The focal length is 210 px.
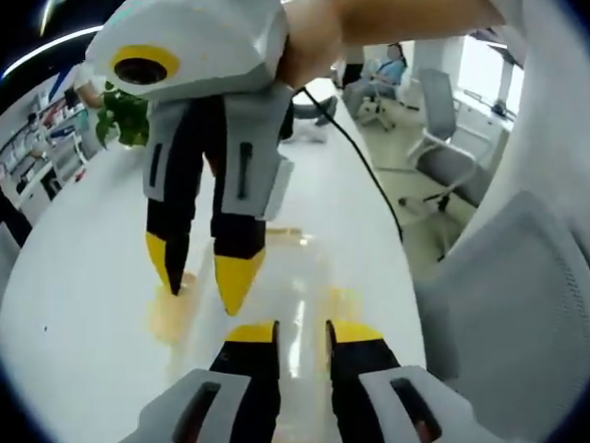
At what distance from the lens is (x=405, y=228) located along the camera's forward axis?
1.258 metres

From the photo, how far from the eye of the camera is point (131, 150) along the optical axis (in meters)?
0.567

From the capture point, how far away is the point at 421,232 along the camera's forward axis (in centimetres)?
122.1

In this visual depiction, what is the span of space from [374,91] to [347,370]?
282.6 cm

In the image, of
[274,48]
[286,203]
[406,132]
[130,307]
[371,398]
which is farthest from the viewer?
[406,132]

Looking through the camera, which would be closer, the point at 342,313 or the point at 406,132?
the point at 342,313

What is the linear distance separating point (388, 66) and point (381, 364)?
304.9 centimetres

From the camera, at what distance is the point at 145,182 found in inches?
4.28

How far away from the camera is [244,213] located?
98mm

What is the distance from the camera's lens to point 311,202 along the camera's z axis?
324 mm

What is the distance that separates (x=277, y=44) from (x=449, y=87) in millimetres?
1374

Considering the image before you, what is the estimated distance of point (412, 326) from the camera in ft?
0.598

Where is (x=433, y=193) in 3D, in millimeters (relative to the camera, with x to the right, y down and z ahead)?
(1151, -231, 1496)

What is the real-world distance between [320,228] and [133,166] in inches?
21.83

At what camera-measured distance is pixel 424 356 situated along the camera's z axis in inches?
6.16

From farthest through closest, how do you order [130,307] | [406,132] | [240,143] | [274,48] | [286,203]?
[406,132] > [286,203] > [130,307] > [240,143] > [274,48]

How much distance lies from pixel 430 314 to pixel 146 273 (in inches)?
14.33

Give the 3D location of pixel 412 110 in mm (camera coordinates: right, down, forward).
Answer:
(2400, -2300, 3477)

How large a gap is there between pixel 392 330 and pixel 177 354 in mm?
226

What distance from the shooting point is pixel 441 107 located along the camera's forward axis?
80.9 cm

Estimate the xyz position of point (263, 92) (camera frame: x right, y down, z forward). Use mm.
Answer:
(-15, -58, 83)

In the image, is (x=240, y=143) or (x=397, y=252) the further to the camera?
(x=397, y=252)

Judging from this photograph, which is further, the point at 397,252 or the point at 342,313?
the point at 397,252
